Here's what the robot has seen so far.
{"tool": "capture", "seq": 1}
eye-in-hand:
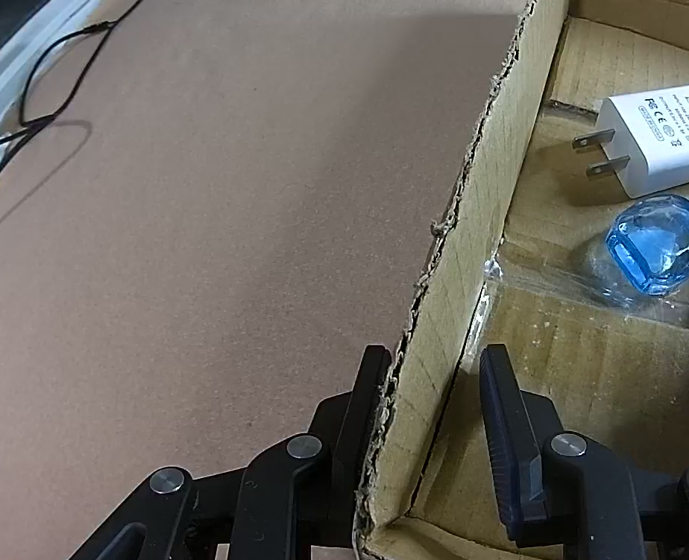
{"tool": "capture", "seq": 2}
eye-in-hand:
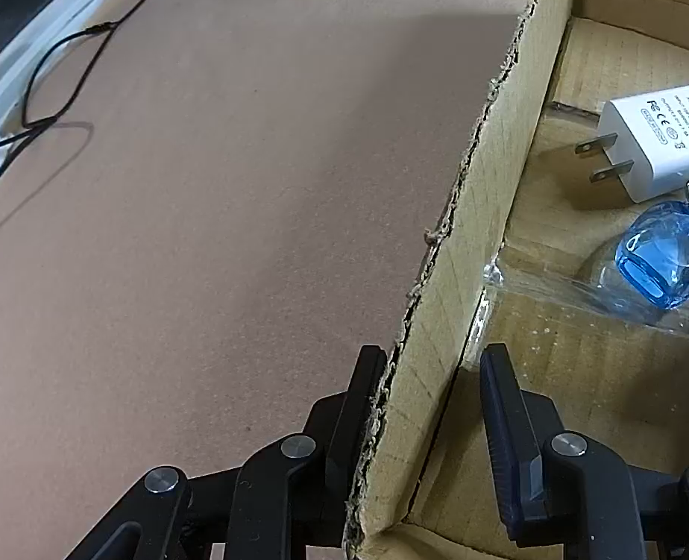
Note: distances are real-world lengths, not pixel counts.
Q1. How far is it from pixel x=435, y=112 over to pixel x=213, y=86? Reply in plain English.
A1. Straight line: 12.2 cm.

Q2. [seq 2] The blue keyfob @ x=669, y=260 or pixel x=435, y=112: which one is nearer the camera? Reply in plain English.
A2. I'd say the blue keyfob @ x=669, y=260.

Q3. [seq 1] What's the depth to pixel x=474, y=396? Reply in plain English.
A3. I'd say 12.5 cm.

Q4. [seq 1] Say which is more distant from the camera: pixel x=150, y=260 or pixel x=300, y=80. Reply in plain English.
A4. Farther: pixel x=300, y=80

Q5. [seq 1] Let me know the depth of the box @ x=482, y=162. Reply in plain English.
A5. Close to 9.8 cm.

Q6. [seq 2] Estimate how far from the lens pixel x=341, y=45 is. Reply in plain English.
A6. 21.6 cm.

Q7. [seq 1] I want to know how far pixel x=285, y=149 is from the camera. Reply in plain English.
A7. Maybe 18.9 cm.

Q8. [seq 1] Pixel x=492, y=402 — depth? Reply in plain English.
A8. It's roughly 9.3 cm from the lens.

